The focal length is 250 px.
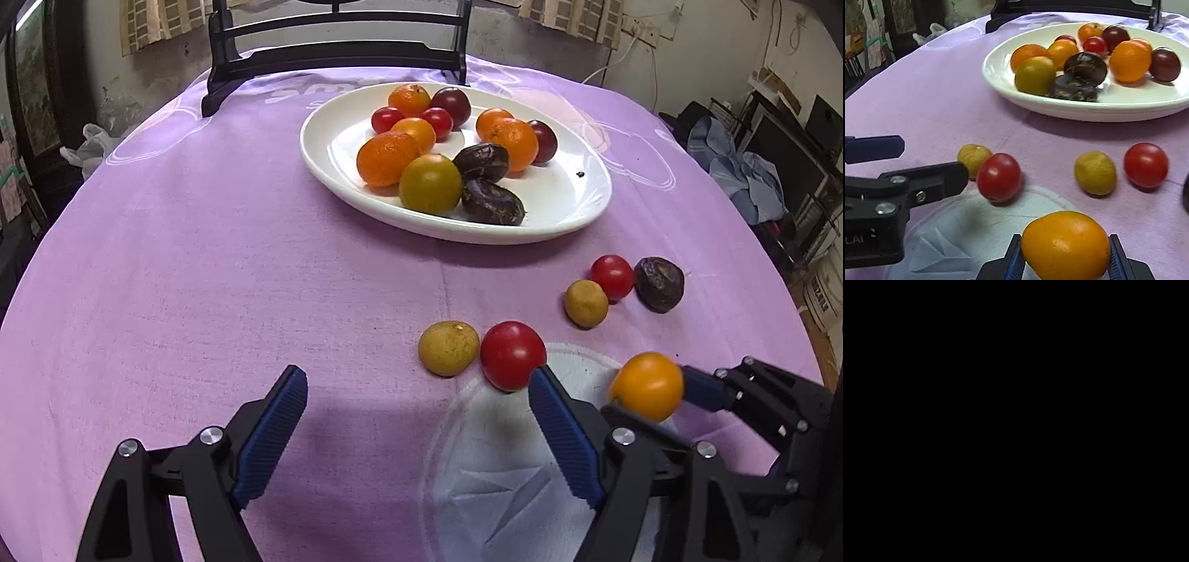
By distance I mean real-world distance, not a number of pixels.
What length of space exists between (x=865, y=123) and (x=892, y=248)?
309 mm

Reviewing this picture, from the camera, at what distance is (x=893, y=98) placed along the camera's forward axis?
1.119 ft

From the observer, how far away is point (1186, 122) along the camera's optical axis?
184mm

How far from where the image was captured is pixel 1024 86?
219 millimetres

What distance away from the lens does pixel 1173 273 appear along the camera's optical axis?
0.10 metres

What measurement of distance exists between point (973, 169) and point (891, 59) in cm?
193.7

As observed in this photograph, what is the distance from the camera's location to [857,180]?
0.269 feet

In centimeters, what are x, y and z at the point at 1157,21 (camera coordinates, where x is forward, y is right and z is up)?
(34.2, 22.5, 21.8)

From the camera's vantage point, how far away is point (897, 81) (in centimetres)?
39.0

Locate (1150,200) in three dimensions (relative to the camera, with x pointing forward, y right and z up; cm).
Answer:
(13.7, 8.5, -3.7)

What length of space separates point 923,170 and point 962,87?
0.21 metres

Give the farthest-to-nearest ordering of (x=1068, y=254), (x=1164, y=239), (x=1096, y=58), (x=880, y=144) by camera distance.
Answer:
(x=1096, y=58), (x=880, y=144), (x=1164, y=239), (x=1068, y=254)

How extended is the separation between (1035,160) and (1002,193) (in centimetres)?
4.4

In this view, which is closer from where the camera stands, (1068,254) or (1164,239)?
(1068,254)

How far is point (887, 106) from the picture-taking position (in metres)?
0.33

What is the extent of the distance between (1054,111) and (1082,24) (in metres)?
0.23

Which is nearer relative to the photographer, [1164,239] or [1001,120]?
[1164,239]

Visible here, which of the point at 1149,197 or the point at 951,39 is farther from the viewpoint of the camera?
the point at 951,39

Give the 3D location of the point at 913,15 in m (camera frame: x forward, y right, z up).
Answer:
(1.371, -0.706, 0.823)

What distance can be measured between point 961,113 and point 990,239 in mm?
152

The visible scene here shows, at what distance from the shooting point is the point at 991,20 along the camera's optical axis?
1.707 ft

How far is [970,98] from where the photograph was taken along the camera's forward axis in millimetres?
280

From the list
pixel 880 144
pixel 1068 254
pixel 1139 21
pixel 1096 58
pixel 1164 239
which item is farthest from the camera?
pixel 1139 21
